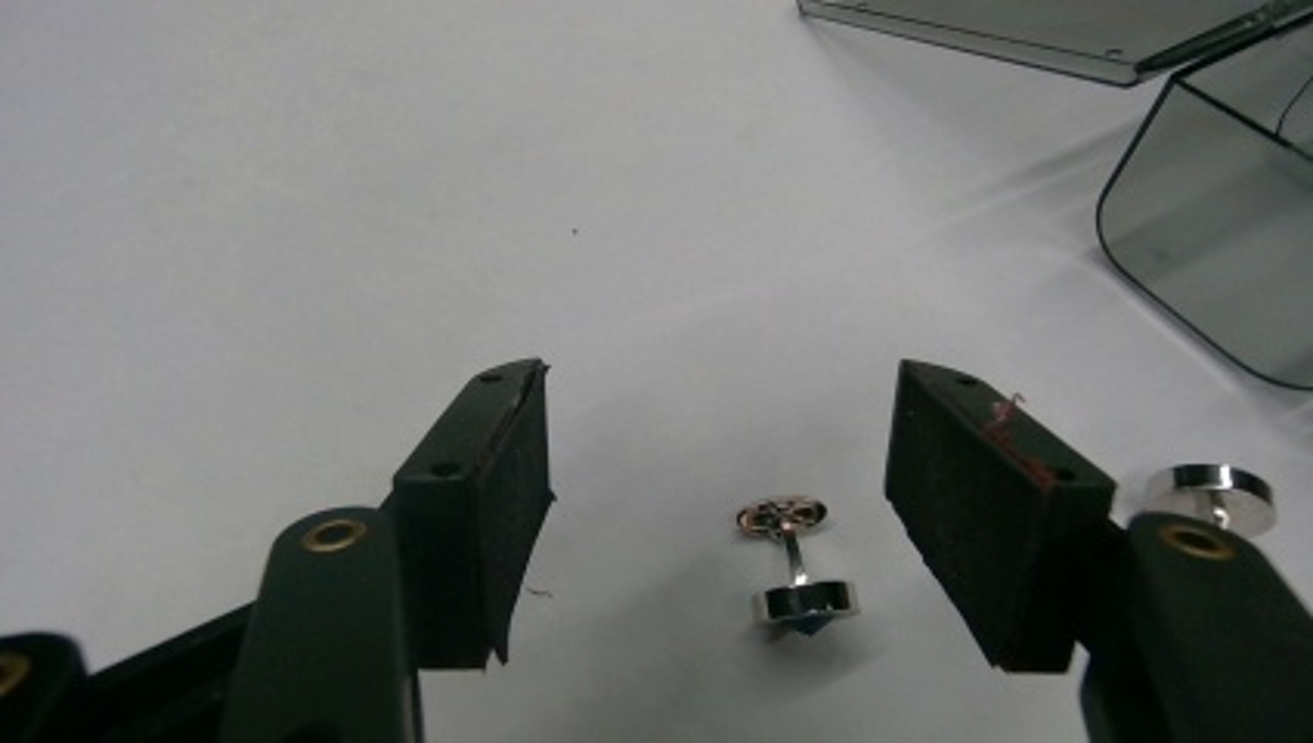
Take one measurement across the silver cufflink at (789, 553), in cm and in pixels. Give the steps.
Actual span: about 2.6 cm
Endpoints: (771, 498), (816, 633)
Span in the image = sqrt((816 - 771)^2 + (633 - 498)^2) = 142 px
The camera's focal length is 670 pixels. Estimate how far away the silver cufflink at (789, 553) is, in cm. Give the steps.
Distance = focal length * actual span / span in the image = 670 * 2.6 / 142 = 12.3 cm
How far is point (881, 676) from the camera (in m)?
0.12
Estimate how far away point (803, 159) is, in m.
0.19
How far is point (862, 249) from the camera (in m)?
0.17
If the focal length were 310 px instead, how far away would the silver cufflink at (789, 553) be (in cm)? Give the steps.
Distance = focal length * actual span / span in the image = 310 * 2.6 / 142 = 5.7 cm
